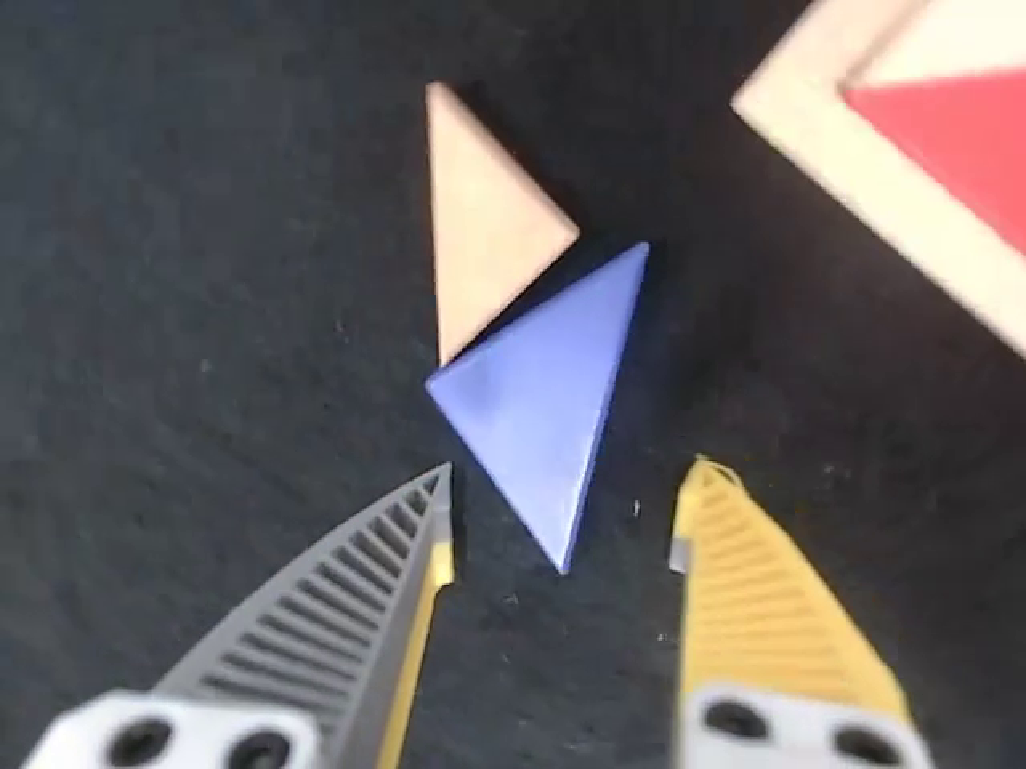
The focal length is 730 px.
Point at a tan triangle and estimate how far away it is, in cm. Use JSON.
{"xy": [478, 242], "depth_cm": 12.9}
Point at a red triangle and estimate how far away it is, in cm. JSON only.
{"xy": [962, 128], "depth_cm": 10.8}
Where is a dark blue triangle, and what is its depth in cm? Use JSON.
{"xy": [545, 391], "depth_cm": 13.9}
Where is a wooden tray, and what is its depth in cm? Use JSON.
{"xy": [834, 152], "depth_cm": 11.5}
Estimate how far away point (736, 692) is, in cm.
7.6
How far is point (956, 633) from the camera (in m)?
0.141
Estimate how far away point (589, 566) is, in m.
0.151
